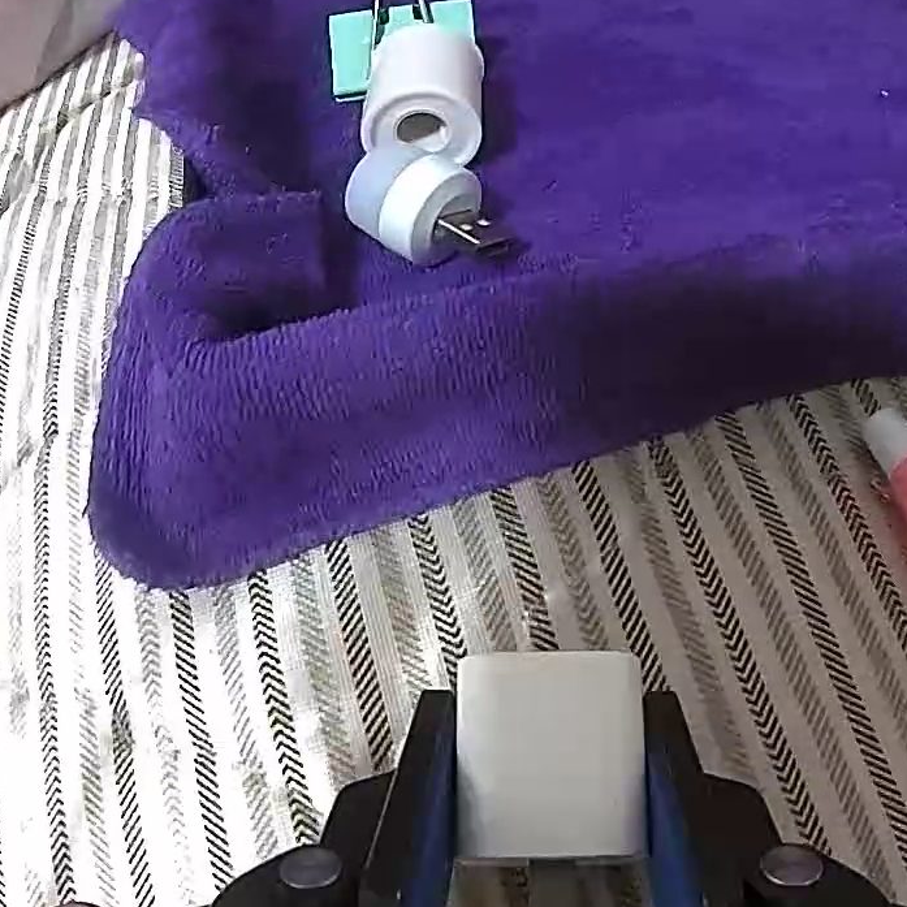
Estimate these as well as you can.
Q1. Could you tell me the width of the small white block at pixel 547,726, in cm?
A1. 2.4 centimeters, roughly.

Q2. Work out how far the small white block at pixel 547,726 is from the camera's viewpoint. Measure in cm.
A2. Depth: 10.2 centimeters.

